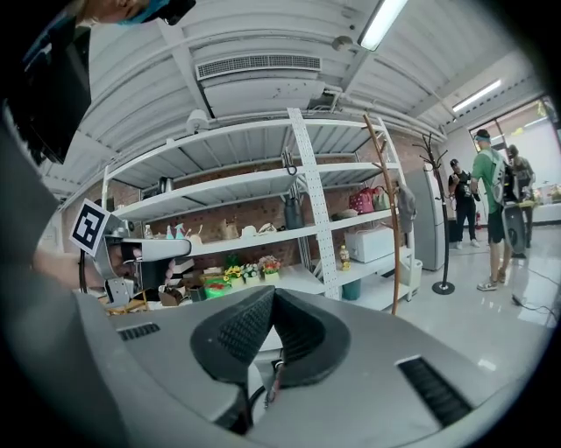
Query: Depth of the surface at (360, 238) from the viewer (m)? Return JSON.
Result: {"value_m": 1.008}
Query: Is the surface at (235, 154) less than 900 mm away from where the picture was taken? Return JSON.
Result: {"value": false}
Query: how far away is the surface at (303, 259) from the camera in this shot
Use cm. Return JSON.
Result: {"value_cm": 143.0}
